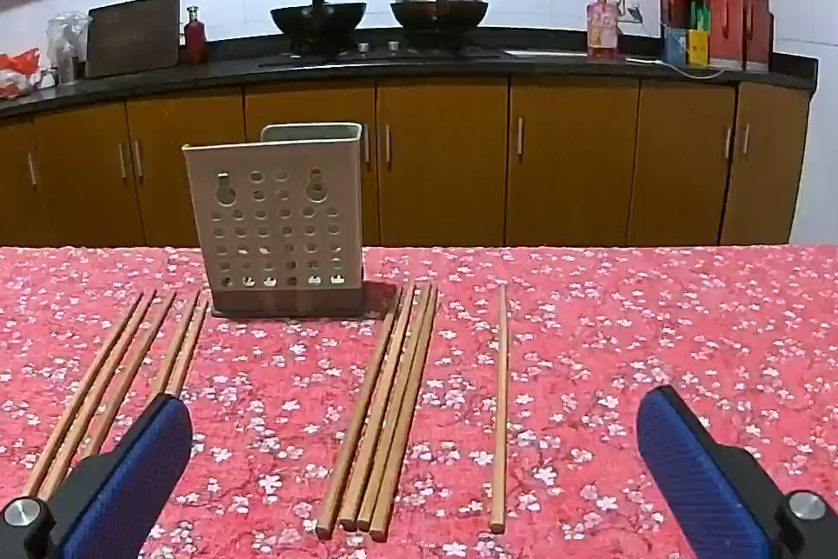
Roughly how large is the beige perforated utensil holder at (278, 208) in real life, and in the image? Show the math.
Actual size: about 15.6 cm
Edges: (273, 125), (273, 316)
Size in pixels = 316 - 125 = 191 px
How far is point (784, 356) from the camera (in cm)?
34.5
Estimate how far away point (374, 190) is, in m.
1.557
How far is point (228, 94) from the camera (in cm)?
142.3
